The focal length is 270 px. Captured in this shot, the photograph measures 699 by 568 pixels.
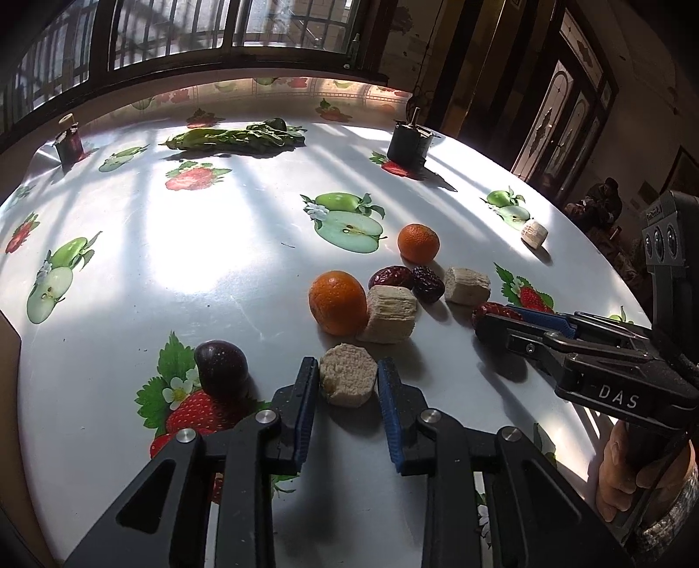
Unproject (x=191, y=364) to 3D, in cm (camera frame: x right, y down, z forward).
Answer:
(-8.0, 3.6, 11.6)

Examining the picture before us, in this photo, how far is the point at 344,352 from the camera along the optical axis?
0.402 ft

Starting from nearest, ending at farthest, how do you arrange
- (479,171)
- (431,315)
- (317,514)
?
(317,514)
(431,315)
(479,171)

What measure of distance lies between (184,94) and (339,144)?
359 millimetres

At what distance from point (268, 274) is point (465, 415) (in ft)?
0.480

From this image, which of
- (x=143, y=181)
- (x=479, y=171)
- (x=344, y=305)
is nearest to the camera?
(x=344, y=305)

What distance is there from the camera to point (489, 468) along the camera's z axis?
0.202 feet

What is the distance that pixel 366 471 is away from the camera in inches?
4.03

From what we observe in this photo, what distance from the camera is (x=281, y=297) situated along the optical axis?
6.17 inches

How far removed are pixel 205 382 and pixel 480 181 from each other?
0.449 meters

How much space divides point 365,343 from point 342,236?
3.74 inches

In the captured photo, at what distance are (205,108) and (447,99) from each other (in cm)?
118.1

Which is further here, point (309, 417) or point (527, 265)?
point (527, 265)

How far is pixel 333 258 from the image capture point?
18.8 centimetres

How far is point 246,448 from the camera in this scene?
0.207ft

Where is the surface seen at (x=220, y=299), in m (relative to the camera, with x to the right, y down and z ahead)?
(-0.075, 0.003, 0.145)

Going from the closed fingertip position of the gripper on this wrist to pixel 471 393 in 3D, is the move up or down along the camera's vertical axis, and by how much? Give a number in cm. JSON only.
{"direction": "down", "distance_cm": 2.4}

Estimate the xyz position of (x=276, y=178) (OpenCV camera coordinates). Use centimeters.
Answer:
(-7.4, -11.9, 25.2)

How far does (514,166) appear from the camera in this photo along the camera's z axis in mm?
2037

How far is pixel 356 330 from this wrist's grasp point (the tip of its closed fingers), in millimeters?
18

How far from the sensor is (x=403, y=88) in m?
1.084

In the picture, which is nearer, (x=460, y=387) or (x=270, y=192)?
(x=460, y=387)

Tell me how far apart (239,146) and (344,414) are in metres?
0.330

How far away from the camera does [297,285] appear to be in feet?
0.541

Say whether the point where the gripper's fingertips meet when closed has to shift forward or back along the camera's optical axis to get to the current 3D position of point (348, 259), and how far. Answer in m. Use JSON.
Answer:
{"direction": "forward", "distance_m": 0.060}

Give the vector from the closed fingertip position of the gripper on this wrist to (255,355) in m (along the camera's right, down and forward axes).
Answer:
(-0.047, -0.003, -0.001)

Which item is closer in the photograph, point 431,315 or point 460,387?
point 460,387
